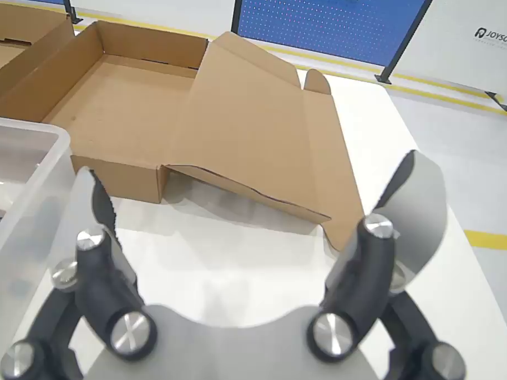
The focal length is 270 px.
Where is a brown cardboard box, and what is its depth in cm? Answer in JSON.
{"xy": [239, 124], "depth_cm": 35.8}
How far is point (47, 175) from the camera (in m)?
0.209
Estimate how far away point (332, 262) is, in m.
0.301
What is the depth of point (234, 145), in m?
0.325
